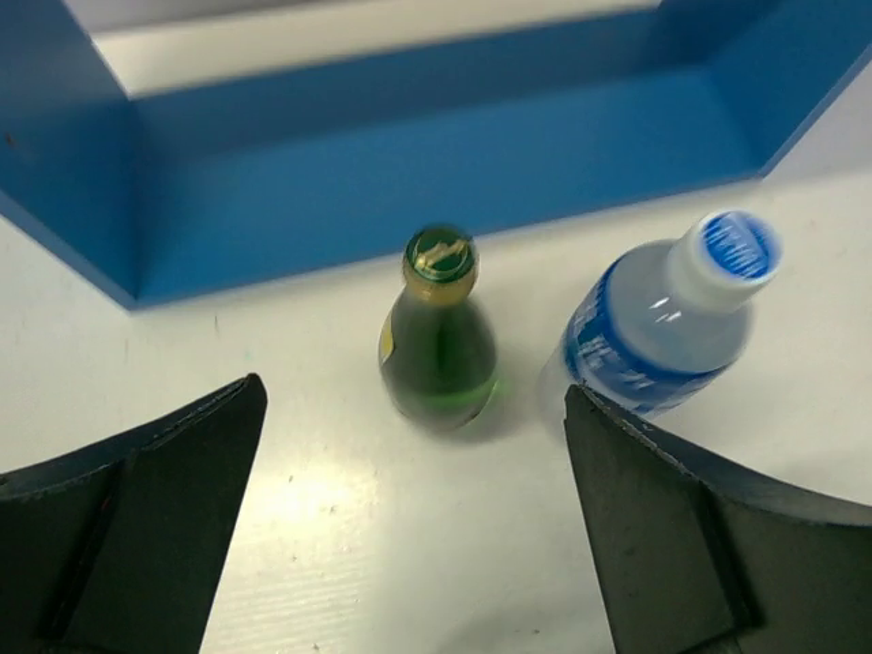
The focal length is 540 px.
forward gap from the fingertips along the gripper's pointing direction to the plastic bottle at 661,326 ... 0.047 m
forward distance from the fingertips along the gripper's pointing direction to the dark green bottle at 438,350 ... 0.064 m
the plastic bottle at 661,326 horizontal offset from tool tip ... 0.090 m right
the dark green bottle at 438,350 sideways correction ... 0.007 m right
